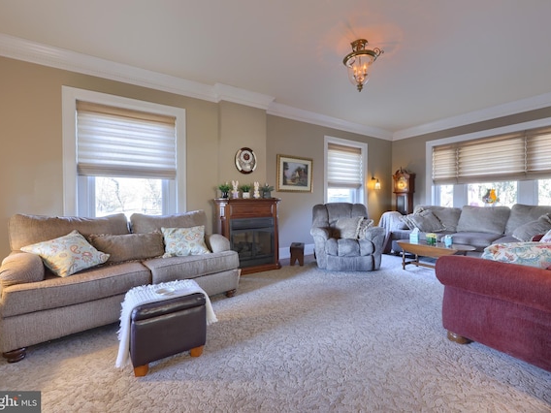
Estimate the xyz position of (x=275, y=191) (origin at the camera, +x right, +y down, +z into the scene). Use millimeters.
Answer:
(2, -277, 4812)

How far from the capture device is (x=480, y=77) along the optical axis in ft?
11.3

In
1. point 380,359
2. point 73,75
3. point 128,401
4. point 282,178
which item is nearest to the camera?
point 128,401

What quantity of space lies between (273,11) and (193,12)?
72 cm

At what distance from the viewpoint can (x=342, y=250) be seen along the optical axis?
3909mm

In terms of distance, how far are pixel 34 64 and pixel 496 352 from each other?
16.8 ft

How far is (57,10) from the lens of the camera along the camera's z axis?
2.40m

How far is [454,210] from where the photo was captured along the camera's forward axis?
4.91 m

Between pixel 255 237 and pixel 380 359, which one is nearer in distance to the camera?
pixel 380 359

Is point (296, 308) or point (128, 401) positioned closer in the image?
point (128, 401)

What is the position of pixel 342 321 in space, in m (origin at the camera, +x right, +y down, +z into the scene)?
(0.62, 1.04, 2.36)

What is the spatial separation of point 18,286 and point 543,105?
6.94 meters

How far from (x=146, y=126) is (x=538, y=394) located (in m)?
4.46

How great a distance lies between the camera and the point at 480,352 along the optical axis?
1.84 metres

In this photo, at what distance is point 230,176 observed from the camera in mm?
4149

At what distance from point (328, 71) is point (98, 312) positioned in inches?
142

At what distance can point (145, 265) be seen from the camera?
257 centimetres

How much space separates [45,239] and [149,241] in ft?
2.92

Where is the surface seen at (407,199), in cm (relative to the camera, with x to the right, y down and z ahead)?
(305, -17, 591)

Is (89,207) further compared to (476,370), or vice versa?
(89,207)

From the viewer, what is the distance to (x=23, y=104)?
296cm

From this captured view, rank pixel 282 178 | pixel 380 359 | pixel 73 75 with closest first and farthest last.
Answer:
pixel 380 359
pixel 73 75
pixel 282 178

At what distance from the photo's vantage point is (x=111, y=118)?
134 inches
